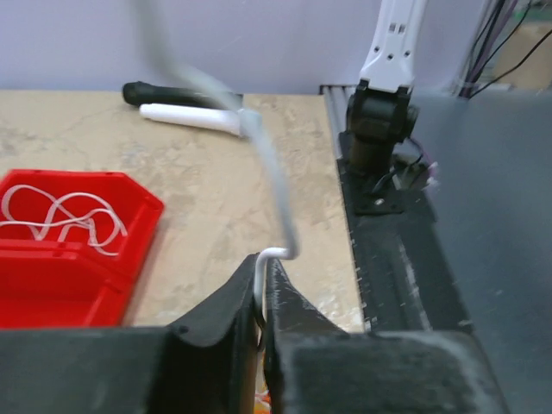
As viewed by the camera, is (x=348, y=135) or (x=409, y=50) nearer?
(x=409, y=50)

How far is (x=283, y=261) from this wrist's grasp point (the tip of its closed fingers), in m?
0.268

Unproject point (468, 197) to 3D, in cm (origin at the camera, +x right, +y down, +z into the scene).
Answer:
(27.6, -1.9, 49.1)

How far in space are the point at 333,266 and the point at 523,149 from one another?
430mm

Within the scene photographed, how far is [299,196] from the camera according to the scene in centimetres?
49.8

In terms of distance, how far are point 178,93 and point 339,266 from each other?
1.546ft

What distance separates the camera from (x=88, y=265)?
0.323 m

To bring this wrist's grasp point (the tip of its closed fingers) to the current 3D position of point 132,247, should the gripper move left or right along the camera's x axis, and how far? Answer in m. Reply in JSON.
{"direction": "left", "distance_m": 0.158}

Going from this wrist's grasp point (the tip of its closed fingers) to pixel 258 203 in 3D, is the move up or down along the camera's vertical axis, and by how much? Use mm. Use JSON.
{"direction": "up", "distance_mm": 34}

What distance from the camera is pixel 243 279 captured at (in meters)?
0.112

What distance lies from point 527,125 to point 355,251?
47.9 cm

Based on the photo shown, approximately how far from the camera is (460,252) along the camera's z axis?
1.374 feet

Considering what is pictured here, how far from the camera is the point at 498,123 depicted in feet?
2.089

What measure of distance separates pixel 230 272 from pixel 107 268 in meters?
0.133

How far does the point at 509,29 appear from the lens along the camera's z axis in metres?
0.637

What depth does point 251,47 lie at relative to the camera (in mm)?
683

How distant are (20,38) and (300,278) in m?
0.753

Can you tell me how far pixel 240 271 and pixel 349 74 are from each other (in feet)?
2.279

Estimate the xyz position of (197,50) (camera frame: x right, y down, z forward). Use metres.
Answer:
(-0.172, -0.328, 0.688)

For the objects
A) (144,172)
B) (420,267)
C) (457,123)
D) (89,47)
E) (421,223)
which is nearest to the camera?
(420,267)

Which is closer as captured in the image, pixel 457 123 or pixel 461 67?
pixel 457 123

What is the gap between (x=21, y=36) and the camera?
67.5 centimetres

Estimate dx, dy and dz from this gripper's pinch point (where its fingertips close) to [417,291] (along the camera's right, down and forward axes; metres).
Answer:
(0.162, 0.069, 0.230)

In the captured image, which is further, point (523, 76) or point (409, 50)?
point (523, 76)

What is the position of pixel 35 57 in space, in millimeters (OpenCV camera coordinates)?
(-519, -322, 702)

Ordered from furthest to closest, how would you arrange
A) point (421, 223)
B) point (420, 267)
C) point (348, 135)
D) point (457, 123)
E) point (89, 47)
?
point (89, 47) > point (457, 123) > point (348, 135) > point (421, 223) > point (420, 267)

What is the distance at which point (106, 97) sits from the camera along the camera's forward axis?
2.304 ft
